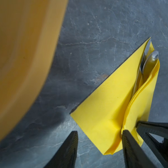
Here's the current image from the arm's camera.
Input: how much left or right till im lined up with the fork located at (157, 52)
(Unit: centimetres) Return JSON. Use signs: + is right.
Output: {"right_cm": 11.5}
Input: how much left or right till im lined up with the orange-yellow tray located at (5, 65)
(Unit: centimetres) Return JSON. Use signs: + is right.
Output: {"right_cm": -7.2}
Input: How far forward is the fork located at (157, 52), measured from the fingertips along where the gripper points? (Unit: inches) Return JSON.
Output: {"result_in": 4.8}
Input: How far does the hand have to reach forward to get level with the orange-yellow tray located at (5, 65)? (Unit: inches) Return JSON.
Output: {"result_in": 0.4}
